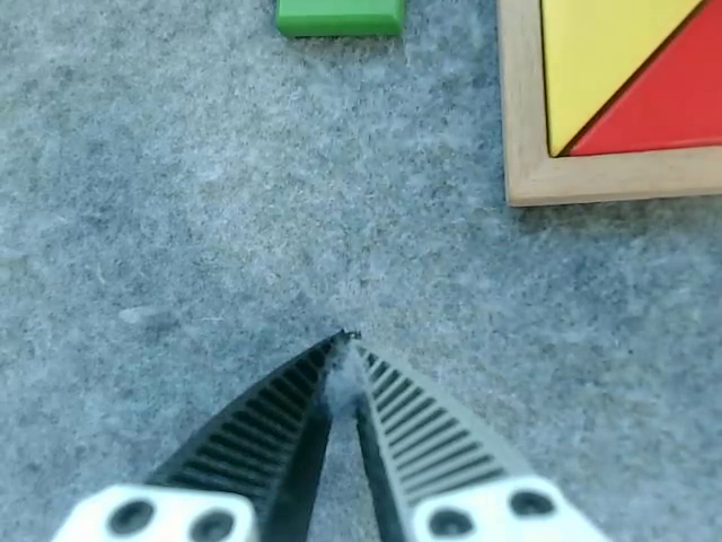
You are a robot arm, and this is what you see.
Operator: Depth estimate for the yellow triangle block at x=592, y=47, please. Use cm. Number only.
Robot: 12.4
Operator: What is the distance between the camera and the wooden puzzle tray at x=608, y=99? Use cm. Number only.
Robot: 12.2
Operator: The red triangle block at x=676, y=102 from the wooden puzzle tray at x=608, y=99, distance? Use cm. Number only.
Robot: 1.5
